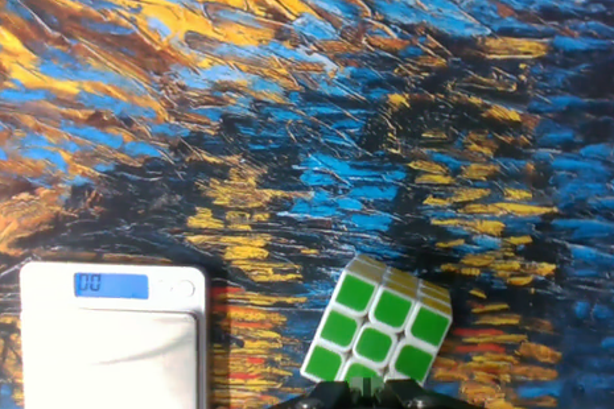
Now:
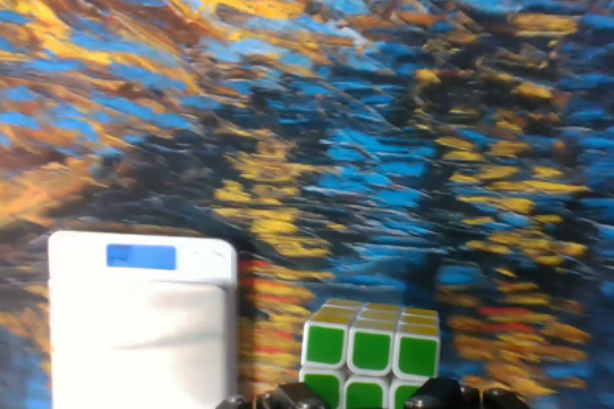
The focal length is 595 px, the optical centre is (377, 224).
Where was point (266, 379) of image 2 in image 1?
[238, 405]
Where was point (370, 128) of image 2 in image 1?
[341, 153]
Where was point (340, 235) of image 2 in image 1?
[313, 260]
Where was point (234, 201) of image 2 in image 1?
[206, 228]
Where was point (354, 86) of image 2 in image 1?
[325, 111]
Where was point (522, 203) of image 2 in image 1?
[493, 226]
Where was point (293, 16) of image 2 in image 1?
[263, 42]
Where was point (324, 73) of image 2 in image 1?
[294, 99]
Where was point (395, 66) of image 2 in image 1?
[365, 91]
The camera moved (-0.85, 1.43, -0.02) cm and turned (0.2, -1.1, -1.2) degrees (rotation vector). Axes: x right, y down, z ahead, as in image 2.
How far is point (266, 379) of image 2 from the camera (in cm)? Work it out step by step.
Match in image 1: (238, 405)
Lens distortion: small
Corrected for the turn = (238, 405) rotated by (-0.2, 1.1, 1.2) degrees = (246, 404)
Disparity in y = 404 - 379 = 25 px
Pixels from centre = 404 - 224 = 180 px
Depth = (focal length * move down - pixels from centre * move ahead) / disparity = (595 * 1.43 - 180 * (-0.02)) / 25 = (850.85 - (-3.6)) / 25 = 854.45 / 25 = 34.2 cm
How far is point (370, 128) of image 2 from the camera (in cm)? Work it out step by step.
Match in image 1: (341, 153)
Lens distortion: small
Corrected for the turn = (341, 153) rotated by (-0.2, 1.1, 1.2) degrees = (354, 155)
Disparity in y = 155 - 128 = 27 px
Pixels from centre = 155 - 224 = -69 px
Depth = (focal length * move down - pixels from centre * move ahead) / disparity = (595 * 1.43 - (-69) * (-0.02)) / 27 = (850.85 - 1.38) / 27 = 849.47 / 27 = 31.5 cm
